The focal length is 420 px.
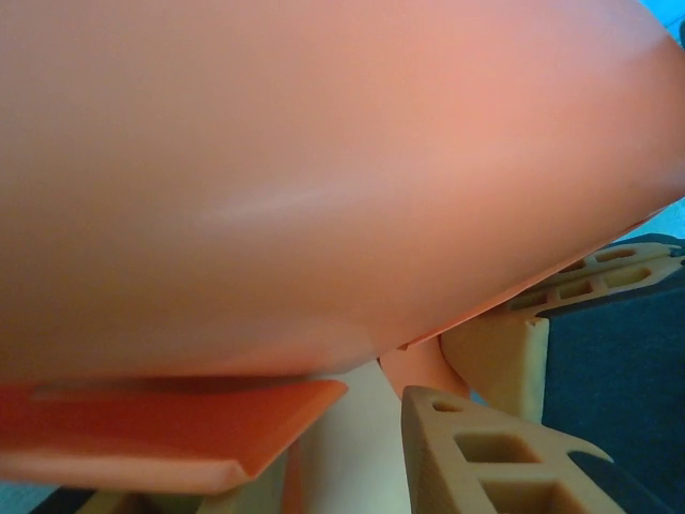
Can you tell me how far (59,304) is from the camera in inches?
1.91

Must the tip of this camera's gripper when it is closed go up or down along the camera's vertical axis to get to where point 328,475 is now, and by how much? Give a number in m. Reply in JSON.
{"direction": "down", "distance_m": 0.023}

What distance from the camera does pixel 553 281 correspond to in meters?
0.119

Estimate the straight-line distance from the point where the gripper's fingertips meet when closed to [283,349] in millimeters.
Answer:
35

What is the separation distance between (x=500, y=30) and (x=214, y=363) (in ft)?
0.220

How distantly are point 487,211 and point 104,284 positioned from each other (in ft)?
0.177

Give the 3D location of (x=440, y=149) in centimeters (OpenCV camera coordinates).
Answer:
(1.4, -1.5, 5.9)

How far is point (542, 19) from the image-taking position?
0.217 feet

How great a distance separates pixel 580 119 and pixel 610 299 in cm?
4.7

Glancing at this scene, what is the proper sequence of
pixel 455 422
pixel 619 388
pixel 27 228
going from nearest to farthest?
pixel 27 228 < pixel 455 422 < pixel 619 388

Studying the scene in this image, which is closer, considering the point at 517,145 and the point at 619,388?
the point at 517,145

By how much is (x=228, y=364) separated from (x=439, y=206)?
1.59 inches

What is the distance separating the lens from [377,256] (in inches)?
2.36

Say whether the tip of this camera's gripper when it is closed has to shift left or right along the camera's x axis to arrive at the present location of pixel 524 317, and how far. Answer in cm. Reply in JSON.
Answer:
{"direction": "right", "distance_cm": 4.5}

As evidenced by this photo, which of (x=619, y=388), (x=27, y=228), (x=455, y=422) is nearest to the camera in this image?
(x=27, y=228)

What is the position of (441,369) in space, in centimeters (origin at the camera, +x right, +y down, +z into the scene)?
(3.3, 3.6, 13.1)

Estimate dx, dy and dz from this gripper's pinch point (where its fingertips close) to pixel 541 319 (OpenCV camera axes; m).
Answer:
(0.047, -0.019, 0.005)

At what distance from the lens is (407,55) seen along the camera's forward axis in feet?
0.192

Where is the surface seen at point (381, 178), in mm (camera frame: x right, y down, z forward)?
(6, -10, 56)

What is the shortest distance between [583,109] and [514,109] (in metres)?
0.015

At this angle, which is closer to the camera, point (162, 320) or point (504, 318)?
point (162, 320)

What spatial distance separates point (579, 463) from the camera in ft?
0.198

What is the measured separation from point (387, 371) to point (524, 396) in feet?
0.120

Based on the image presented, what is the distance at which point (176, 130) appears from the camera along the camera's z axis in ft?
0.158

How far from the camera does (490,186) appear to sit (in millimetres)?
63

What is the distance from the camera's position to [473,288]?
0.247ft
